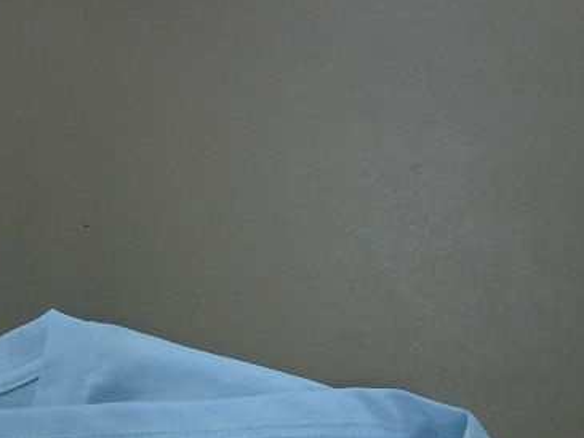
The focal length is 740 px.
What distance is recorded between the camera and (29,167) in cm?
34.8

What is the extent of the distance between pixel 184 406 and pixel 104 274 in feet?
0.234

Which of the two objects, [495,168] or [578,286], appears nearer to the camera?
[578,286]

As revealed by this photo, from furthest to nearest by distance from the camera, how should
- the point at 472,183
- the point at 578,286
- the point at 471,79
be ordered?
the point at 471,79
the point at 472,183
the point at 578,286

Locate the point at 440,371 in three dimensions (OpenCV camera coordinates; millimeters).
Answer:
(59, 61, 296)

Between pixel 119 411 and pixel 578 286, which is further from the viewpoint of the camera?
pixel 578 286

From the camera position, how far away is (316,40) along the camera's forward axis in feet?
1.273

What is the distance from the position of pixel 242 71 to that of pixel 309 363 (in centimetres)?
15.8

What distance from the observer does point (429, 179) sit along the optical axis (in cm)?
34.3

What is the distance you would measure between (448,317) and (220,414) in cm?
10.2

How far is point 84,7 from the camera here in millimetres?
402

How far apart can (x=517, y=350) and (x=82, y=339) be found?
0.177m

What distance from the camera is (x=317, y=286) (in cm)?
31.5

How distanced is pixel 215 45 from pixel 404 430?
8.53 inches

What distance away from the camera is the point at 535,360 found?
0.298 meters

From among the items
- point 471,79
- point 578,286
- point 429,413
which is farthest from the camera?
point 471,79

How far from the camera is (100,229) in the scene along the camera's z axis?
33.0 centimetres

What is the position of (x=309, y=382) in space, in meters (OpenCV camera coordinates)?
(0.007, 0.065, 0.292)

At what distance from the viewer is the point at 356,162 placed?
1.142 feet

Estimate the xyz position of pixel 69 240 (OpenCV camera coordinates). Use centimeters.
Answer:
(-10.0, 0.9, 32.7)

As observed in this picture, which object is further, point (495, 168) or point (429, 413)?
point (495, 168)

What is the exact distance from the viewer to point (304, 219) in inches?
13.07

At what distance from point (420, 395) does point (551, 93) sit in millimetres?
167
